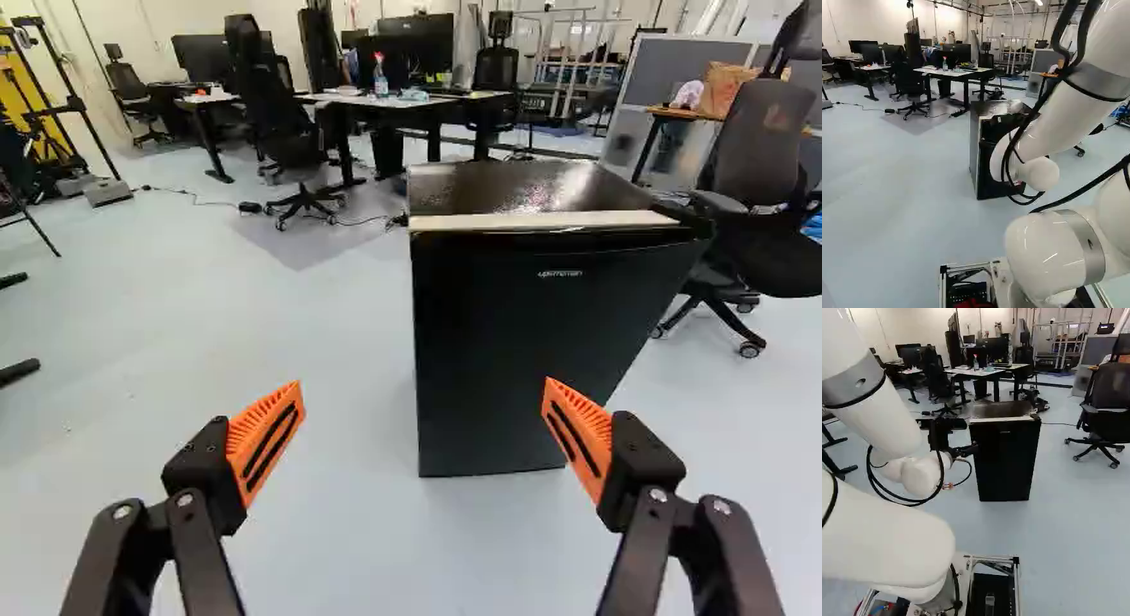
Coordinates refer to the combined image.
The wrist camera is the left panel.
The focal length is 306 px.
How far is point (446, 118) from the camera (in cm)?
195.4
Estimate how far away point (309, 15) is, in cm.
324.0
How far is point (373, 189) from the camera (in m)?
2.981
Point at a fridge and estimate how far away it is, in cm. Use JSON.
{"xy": [527, 366], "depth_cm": 62.7}
